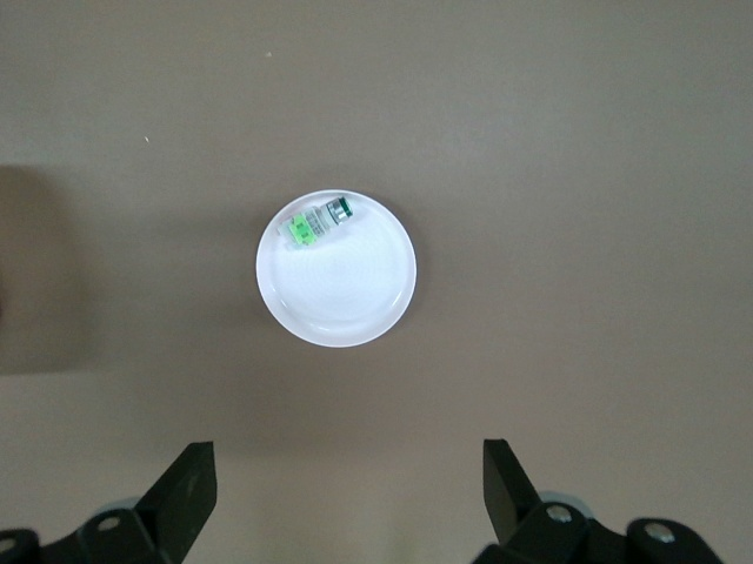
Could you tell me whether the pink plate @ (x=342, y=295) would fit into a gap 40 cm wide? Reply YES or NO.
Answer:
YES
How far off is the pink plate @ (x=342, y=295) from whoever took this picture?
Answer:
54.6 cm
